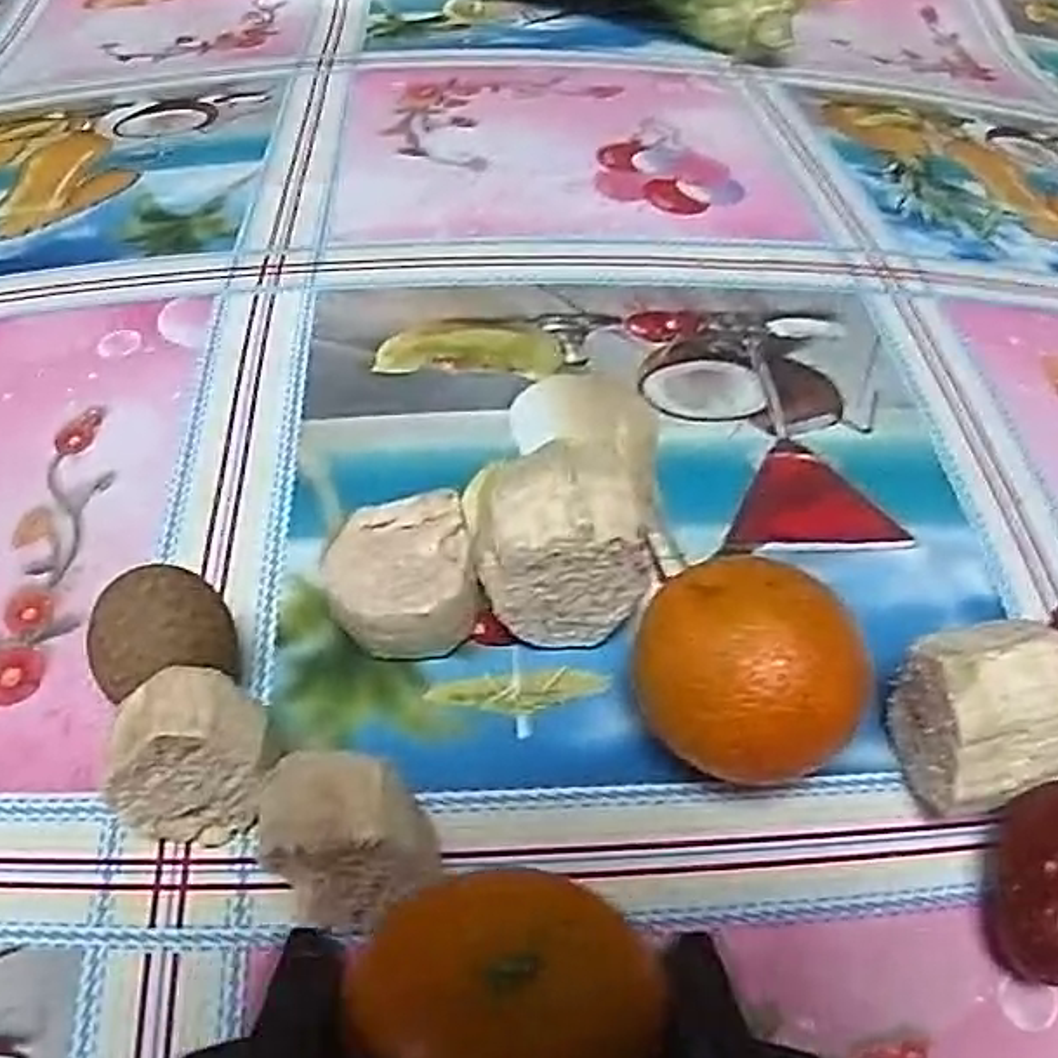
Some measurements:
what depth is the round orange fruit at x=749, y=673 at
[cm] 12.9cm
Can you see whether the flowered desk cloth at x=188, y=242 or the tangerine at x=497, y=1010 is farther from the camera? The flowered desk cloth
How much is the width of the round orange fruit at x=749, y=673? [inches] 1.2in
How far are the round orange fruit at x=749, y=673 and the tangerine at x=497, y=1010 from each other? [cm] 5.2cm
